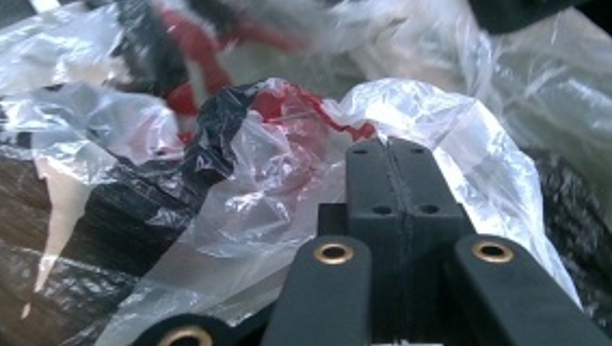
Seen from the camera, the spot at 483,247 lies at a depth of 7.0 cm.
Depth-wise, the spot at 487,14 exceeds the spot at 472,277 by 8.1 cm.
Between the spot at 386,238 and the spot at 511,1, the nearer to the camera turns out to be the spot at 386,238.
